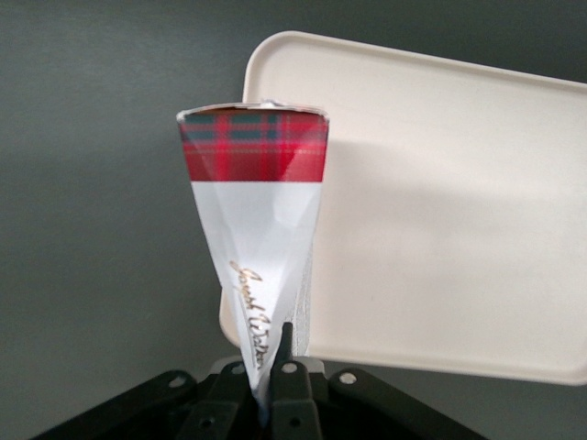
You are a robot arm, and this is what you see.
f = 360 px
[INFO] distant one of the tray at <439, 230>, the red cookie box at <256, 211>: the tray
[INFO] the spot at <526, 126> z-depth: 0.290 m
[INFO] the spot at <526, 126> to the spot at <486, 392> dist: 0.259 m
